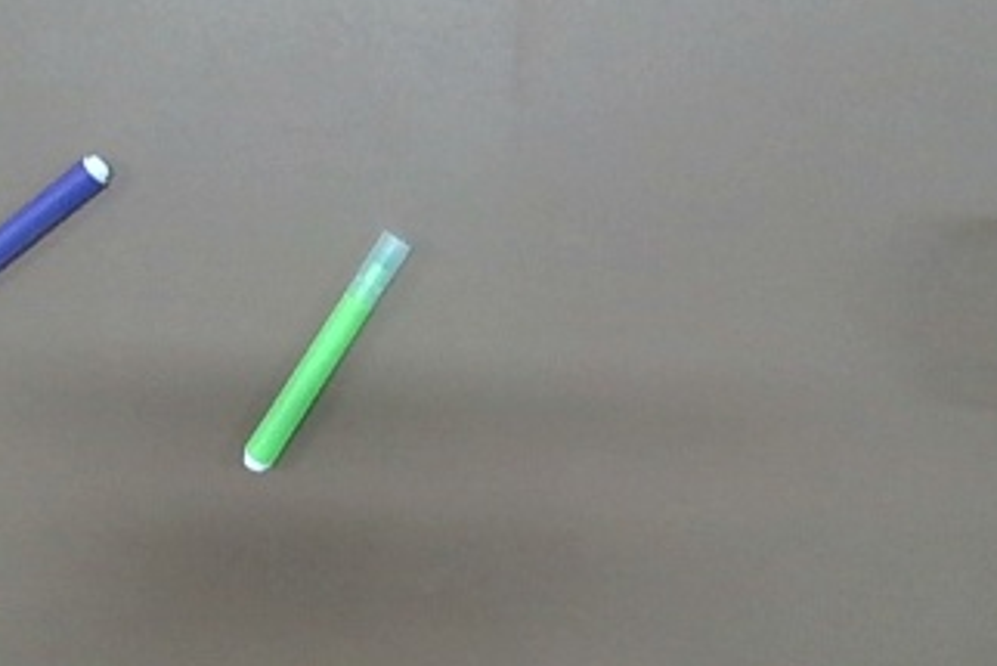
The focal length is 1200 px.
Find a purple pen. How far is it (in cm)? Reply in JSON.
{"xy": [82, 181], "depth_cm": 56.3}
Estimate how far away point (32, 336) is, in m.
0.580
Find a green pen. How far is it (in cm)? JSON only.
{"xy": [295, 398], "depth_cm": 57.4}
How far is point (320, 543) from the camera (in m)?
0.595
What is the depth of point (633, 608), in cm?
59.9
